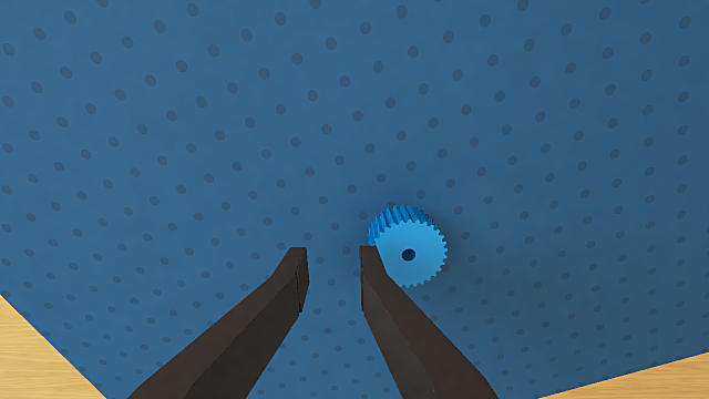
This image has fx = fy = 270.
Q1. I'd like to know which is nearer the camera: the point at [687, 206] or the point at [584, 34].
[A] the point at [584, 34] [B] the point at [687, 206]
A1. [A]

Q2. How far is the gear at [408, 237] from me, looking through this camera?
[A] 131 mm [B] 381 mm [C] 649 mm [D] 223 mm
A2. [A]

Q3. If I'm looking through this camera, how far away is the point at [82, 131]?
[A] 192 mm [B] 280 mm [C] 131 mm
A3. [C]

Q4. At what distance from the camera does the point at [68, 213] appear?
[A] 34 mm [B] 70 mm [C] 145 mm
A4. [C]

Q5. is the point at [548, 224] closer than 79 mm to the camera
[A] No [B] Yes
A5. [A]

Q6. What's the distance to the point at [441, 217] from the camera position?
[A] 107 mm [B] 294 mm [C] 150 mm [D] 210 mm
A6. [C]

